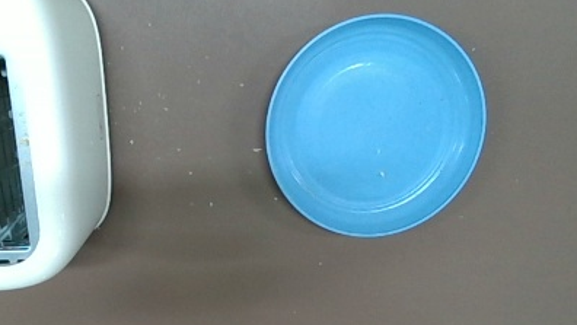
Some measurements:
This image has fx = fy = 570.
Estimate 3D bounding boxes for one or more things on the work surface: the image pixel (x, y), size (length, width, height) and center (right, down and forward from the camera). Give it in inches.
1. blue plate: [376, 124]; [7.6, 7.6, 0.7]; [3.0, -1.1, 21.4] in

